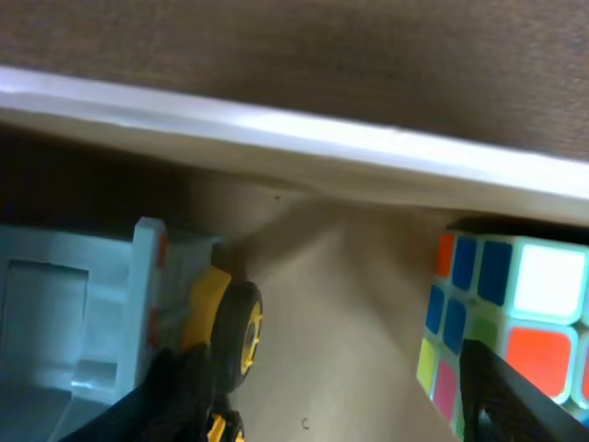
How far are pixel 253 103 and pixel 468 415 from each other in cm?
12.4

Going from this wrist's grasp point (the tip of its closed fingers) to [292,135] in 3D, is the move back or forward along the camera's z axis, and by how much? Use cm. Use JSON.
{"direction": "back", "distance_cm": 3.9}

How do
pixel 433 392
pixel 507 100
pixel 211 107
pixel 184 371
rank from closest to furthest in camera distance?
pixel 211 107
pixel 184 371
pixel 433 392
pixel 507 100

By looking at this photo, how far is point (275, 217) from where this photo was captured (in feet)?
0.50

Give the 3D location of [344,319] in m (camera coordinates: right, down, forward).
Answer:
(0.019, 0.038, 0.150)

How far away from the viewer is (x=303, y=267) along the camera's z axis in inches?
5.96

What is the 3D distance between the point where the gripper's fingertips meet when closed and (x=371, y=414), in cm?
7.1

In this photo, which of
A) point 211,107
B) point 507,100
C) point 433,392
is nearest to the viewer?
point 211,107

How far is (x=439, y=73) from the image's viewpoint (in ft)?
0.49

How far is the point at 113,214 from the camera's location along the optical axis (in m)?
0.15

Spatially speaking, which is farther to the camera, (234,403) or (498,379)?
(234,403)

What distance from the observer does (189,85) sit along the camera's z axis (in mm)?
154

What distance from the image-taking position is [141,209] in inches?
6.03

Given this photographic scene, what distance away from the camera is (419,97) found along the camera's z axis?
5.92 inches

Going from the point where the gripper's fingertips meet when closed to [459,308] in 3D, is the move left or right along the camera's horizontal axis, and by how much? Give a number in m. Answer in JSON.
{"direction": "right", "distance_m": 0.043}

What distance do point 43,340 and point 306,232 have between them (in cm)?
8.6

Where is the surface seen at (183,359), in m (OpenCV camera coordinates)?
(-0.023, 0.029, 0.086)

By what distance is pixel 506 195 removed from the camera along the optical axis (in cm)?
6.7

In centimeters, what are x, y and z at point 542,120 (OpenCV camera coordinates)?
(9.8, -3.9, 14.8)

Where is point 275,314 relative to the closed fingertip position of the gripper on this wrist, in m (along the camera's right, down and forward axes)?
(-0.014, 0.001, 0.057)

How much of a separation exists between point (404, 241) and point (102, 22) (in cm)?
14.2

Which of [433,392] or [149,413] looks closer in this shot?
[149,413]

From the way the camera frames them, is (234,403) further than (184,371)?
Yes

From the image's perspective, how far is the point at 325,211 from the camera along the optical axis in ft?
0.49

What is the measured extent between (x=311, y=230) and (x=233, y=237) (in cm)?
2.9

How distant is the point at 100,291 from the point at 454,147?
0.08 metres

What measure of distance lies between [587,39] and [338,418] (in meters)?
0.18
